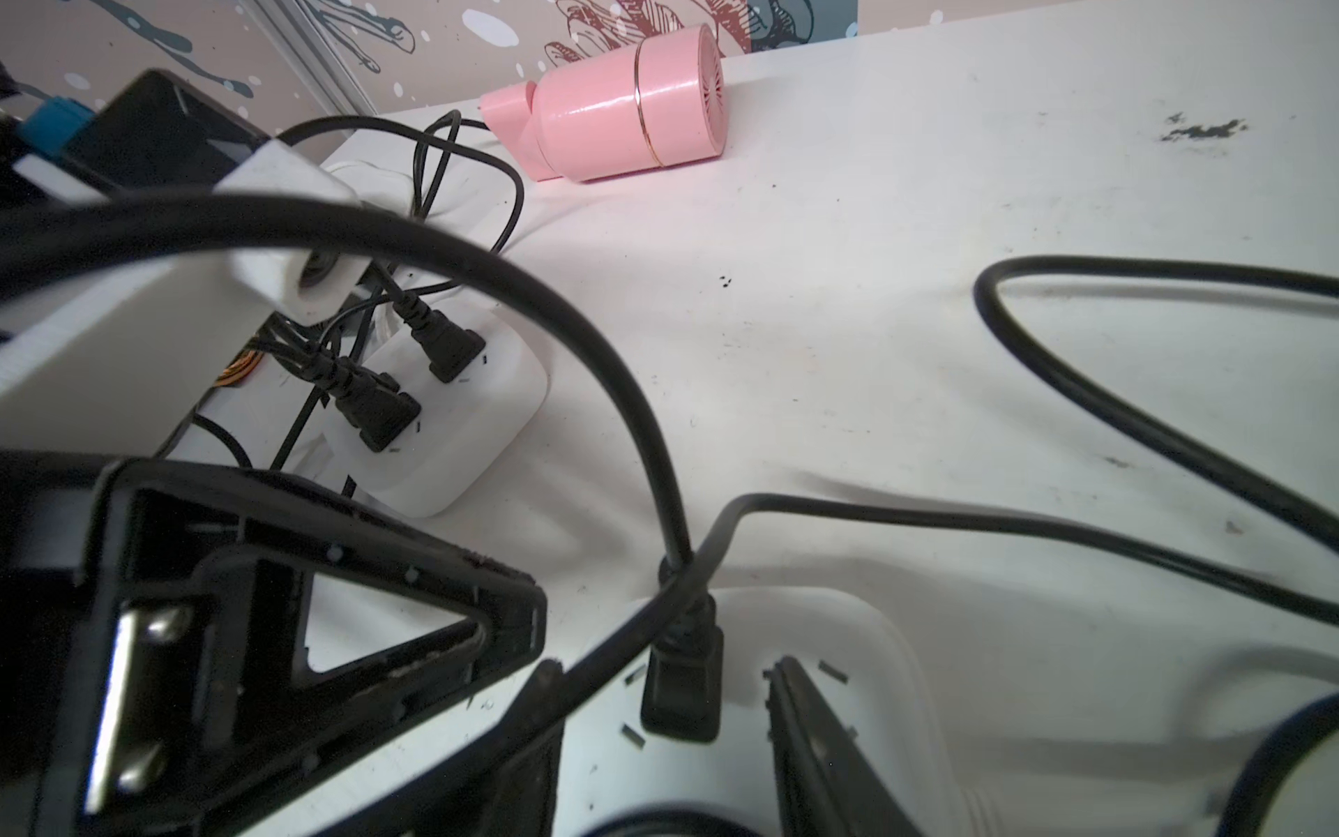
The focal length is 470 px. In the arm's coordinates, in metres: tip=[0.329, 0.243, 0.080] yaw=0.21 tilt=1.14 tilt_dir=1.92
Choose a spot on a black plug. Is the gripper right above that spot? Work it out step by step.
Black plug: at (374, 405)
Where the gripper would land: (687, 694)
Error right in the picture ≈ -0.142 m
Error up in the picture ≈ 0.111 m
Picture right, in the arm's axes = (cos(yaw), sin(yaw)) = (cos(0.21), sin(0.21)) = (0.978, 0.208)
Picture up, in the arm's axes = (-sin(yaw), cos(yaw)) = (-0.208, 0.978)
Move = error right × picture right + error up × picture up = -0.142 × (0.978, 0.208) + 0.111 × (-0.208, 0.978) = (-0.162, 0.079) m
New position = tip + move = (0.329, 0.243) + (-0.162, 0.079) = (0.167, 0.322) m
Length of the move = √((-0.162)² + 0.079²) = 0.180 m
Lined up (within 0.02 m)? 0.180 ≥ 0.02, so no
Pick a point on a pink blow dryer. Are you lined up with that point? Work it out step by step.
Pink blow dryer: at (625, 111)
Where the gripper would land: (687, 694)
Error right in the picture ≈ -0.030 m
Error up in the picture ≈ 0.291 m
Picture right, in the arm's axes = (cos(yaw), sin(yaw)) = (cos(0.21), sin(0.21)) = (0.978, 0.208)
Picture up, in the arm's axes = (-sin(yaw), cos(yaw)) = (-0.208, 0.978)
Move = error right × picture right + error up × picture up = -0.030 × (0.978, 0.208) + 0.291 × (-0.208, 0.978) = (-0.090, 0.278) m
New position = tip + move = (0.329, 0.243) + (-0.090, 0.278) = (0.239, 0.521) m
Length of the move = √((-0.090)² + 0.278²) = 0.292 m
Lined up (within 0.02 m)? 0.292 ≥ 0.02, so no
